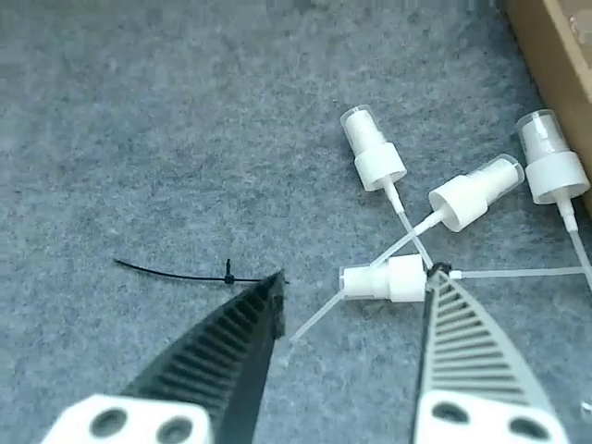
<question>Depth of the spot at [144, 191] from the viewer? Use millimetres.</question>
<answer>254 mm</answer>
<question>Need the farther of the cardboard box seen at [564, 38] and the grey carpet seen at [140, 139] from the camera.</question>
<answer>the grey carpet</answer>
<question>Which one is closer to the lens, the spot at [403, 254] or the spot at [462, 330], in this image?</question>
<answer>the spot at [462, 330]</answer>
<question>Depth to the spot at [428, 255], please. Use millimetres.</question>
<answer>212 mm</answer>
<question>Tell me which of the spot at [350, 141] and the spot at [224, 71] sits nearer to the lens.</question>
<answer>the spot at [350, 141]</answer>
